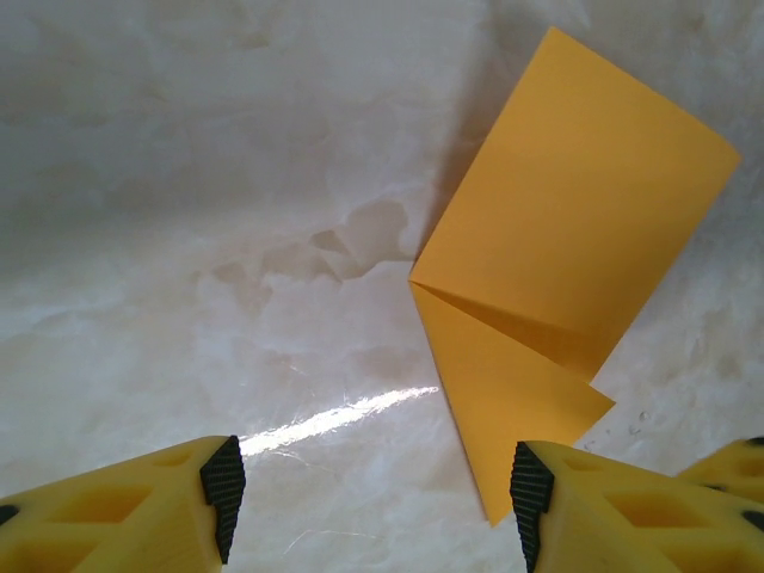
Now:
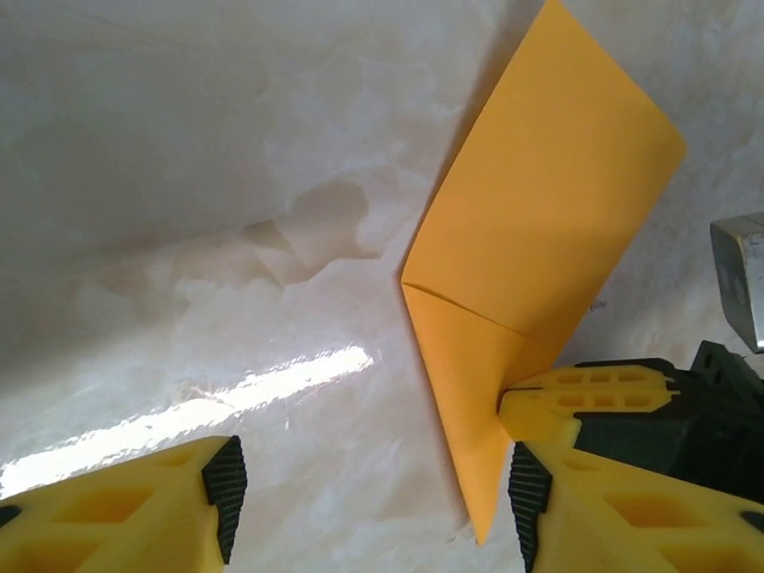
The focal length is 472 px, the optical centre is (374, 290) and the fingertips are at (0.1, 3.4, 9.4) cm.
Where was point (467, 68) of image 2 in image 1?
[486, 109]
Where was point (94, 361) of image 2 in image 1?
[207, 331]
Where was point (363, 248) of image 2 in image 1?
[404, 252]
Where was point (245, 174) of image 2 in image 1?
[312, 196]
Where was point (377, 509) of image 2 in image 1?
[424, 479]
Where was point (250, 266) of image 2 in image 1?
[316, 265]
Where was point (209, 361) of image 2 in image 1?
[287, 336]
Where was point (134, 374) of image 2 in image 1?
[234, 343]
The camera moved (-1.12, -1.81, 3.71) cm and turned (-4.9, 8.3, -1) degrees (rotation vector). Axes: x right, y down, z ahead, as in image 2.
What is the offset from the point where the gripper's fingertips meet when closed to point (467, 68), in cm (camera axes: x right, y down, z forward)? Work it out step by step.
Same point in image 1: (486, 109)
Lens distortion: small
Corrected for the turn = (486, 109) rotated by (4.9, -8.3, 1) degrees = (422, 68)
Shift in x = 422 - 467 = -45 px
Pixels from centre = 422 - 374 = 48 px
Depth = (focal length * move right - pixels from centre * move ahead) / shift = (472 * (-1.12) - 48 * 3.71) / (-45) = (-528.64 - 178.08) / (-45) = -706.72 / (-45) = 15.7 cm
Right of the camera = (x - centre x) * depth / focal length = (467 - 374) * 15.7 / 472 = 3.1 cm
Down from the camera = (y - centre y) * depth / focal length = (68 - 290) * 15.7 / 472 = -7.4 cm
From the fingertips = (right, down, depth) - fingertips = (3.1, -7.4, 15.7) - (0.1, 3.4, 9.4) = (3.0, -10.8, 6.3) cm
Would the fingertips close on that exact spot? no
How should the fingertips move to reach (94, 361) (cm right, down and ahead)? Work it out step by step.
Same point in image 1: (207, 331)
Lens distortion: small
Corrected for the turn = (207, 331) rotated by (4.9, -8.3, 1) degrees = (126, 288)
Shift in y = 288 - 361 = -73 px
Pixels from centre = 288 - 290 = -2 px
Depth = (focal length * move down - pixels from centre * move ahead) / shift = (472 * (-1.81) - (-2) * 3.71) / (-73) = (-854.32 - (-7.42)) / (-73) = -846.9 / (-73) = 11.6 cm
Right of the camera = (x - centre x) * depth / focal length = (94 - 374) * 11.6 / 472 = -6.9 cm
Down from the camera = (y - centre y) * depth / focal length = (361 - 290) * 11.6 / 472 = 1.7 cm
From the fingertips = (right, down, depth) - fingertips = (-6.9, 1.7, 11.6) - (0.1, 3.4, 9.4) = (-7.0, -1.7, 2.2) cm
Would the fingertips close on that exact spot? no
